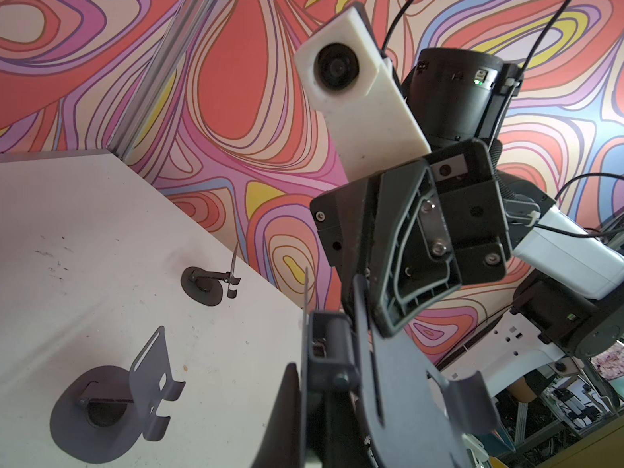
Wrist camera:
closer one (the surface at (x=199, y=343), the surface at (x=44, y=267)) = the surface at (x=44, y=267)
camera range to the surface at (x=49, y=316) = 28.3cm
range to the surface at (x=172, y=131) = 62.7cm
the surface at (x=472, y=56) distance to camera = 18.8cm
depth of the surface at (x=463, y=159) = 14.8cm
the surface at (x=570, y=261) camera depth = 30.9cm
